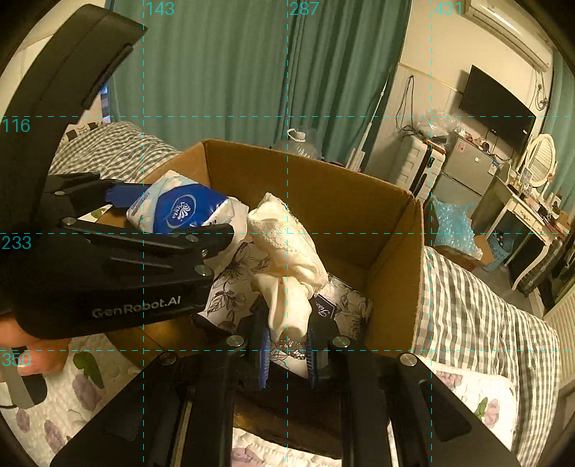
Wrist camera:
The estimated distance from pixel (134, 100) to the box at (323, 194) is 102.4cm.
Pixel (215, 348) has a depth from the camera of 7.2cm.
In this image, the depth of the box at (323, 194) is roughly 19.3cm.
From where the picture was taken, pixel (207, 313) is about 12.7cm away.
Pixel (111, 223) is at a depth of 13.6cm.
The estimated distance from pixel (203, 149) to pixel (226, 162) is 3.0cm.
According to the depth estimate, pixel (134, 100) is 65.6cm from the camera.
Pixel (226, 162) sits 21.2cm from the camera.
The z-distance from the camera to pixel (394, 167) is 150.8cm.
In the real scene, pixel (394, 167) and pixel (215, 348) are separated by 177.7cm, point to point.
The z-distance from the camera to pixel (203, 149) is 20.8cm.
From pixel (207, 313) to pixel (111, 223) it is 10.9cm.
